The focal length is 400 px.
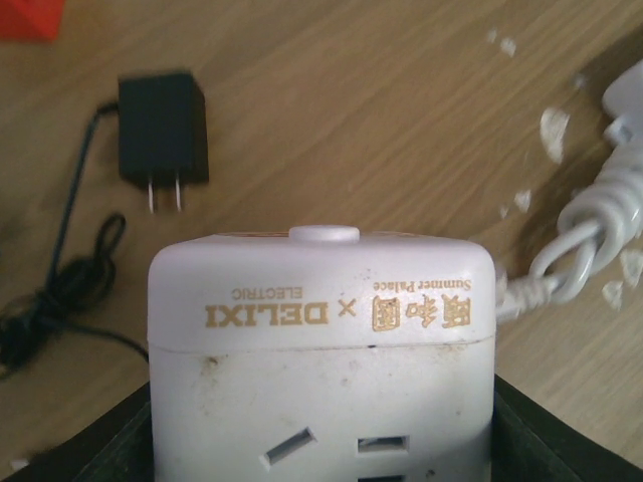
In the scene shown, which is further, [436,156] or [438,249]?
[436,156]

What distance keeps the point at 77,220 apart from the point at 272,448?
0.182 m

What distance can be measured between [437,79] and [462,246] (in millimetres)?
168

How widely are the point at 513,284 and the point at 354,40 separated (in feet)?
0.481

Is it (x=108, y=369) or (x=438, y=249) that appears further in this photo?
(x=108, y=369)

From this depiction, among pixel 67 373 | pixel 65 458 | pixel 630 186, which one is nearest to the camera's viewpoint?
pixel 65 458

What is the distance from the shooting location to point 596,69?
0.200m

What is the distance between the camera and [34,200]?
197 mm

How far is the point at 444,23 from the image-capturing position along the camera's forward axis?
208mm

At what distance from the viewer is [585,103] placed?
197 millimetres

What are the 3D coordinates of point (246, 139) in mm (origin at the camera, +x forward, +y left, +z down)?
(199, 37, -54)

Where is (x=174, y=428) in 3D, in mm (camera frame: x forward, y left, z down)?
(60, 22, 28)

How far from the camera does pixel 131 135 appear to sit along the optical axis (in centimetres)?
17.5

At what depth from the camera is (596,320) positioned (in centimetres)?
17.7

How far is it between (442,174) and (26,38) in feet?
0.758

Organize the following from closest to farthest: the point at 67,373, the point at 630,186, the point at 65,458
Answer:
1. the point at 65,458
2. the point at 630,186
3. the point at 67,373

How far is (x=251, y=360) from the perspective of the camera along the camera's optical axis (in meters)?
0.057

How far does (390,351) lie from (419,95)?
0.174m

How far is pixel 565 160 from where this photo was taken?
192 mm

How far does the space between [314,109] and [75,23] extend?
14.3 centimetres

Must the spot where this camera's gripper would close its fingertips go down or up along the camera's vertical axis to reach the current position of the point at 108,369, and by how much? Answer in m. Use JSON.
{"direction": "down", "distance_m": 0.023}

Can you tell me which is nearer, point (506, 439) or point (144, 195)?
point (506, 439)

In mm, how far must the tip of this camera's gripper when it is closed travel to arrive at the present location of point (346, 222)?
105

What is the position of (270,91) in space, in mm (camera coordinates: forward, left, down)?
(204, 26, -80)

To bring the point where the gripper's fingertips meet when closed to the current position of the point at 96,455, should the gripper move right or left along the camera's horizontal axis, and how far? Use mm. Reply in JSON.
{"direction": "left", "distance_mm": 35}

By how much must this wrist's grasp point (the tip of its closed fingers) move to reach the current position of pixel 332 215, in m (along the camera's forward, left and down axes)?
(0.095, -0.005, -0.049)

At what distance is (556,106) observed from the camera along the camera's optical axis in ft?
0.648
